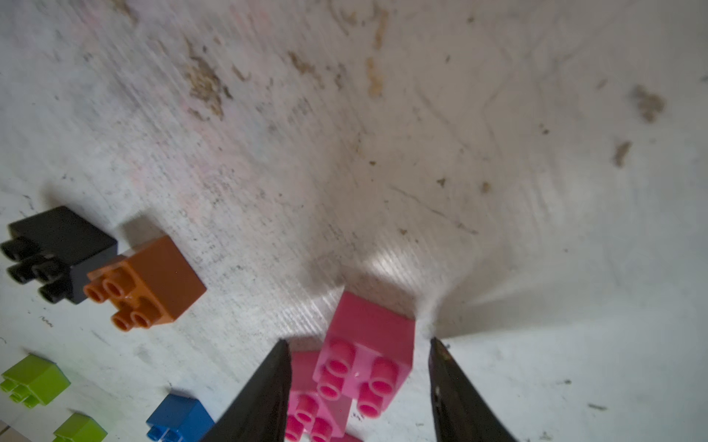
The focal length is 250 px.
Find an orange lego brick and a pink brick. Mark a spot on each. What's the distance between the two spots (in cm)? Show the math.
Orange lego brick: at (148, 283), depth ≈ 10.6 cm
Pink brick: at (365, 361), depth ≈ 8.7 cm
Difference across the image ≈ 9.5 cm
Depth difference = 10.6 - 8.7 = 1.9 cm
Straight-line distance = sqrt(difference across the image^2 + depth difference^2) = sqrt(9.5^2 + 1.9^2) = 9.7 cm
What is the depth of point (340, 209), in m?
0.089
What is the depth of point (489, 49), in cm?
6.2
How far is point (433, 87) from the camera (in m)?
0.068
